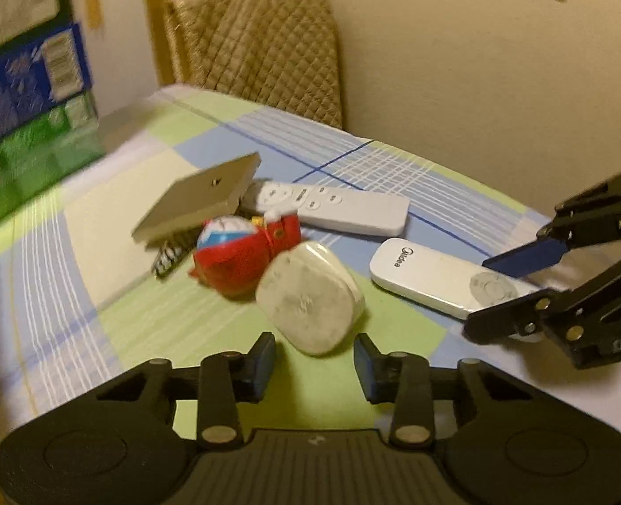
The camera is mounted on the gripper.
Say the depth of the white plug adapter near (x=310, y=296).
Options: 71 millimetres | 154 millimetres | 33 millimetres
154 millimetres
how far away is the point at (x=381, y=136) from the camera in this shot
Options: 1822 millimetres | 883 millimetres | 428 millimetres | 207 millimetres
883 millimetres
Of the two, the point at (x=495, y=323) and the point at (x=505, y=413), which one is farther back?
Options: the point at (x=505, y=413) | the point at (x=495, y=323)
the point at (x=495, y=323)
